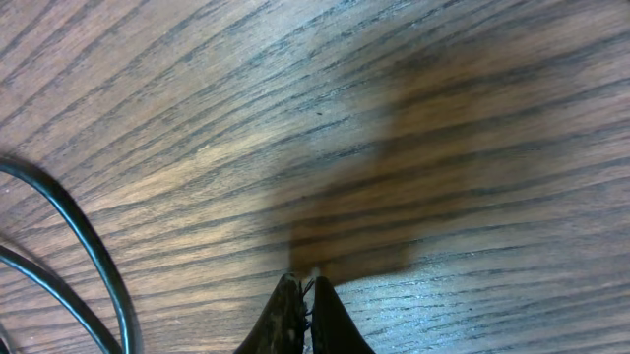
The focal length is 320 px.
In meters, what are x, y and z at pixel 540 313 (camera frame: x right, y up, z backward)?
(0.064, -0.038, -0.088)

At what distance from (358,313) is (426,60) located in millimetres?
77

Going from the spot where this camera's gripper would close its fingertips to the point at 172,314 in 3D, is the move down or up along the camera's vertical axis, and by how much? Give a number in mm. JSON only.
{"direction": "down", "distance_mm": 19}

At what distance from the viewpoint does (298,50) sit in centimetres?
8.0

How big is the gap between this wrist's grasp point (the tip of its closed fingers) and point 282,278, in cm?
1.3

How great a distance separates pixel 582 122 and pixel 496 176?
0.068ft

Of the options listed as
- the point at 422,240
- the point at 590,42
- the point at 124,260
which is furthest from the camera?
the point at 124,260

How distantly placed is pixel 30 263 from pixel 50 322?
3.3cm

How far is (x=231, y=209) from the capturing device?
0.10m

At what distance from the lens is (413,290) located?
0.10 metres

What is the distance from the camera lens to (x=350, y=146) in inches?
3.35

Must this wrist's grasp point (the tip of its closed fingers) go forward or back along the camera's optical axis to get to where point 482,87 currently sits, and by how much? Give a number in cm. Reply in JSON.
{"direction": "back", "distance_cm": 2.2}

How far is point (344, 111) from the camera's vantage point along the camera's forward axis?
0.271ft

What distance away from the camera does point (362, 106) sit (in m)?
0.08

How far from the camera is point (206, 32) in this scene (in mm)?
84

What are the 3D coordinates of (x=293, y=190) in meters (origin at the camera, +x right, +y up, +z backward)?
(-0.005, -0.004, -0.093)

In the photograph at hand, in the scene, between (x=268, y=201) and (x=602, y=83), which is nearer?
(x=602, y=83)

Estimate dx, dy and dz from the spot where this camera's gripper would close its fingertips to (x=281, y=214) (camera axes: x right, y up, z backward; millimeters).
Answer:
(-9, 23, -2)

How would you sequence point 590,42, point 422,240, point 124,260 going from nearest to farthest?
point 590,42
point 422,240
point 124,260

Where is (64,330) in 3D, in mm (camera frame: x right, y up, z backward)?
(-112, -71, -143)

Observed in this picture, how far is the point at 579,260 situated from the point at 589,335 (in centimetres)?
2.4

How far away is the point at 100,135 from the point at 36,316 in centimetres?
10.5

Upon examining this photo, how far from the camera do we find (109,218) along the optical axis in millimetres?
114

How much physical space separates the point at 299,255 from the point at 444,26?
73 millimetres

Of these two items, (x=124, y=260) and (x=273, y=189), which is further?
(x=124, y=260)

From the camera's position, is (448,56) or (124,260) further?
(124,260)

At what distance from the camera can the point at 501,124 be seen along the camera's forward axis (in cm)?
7.5
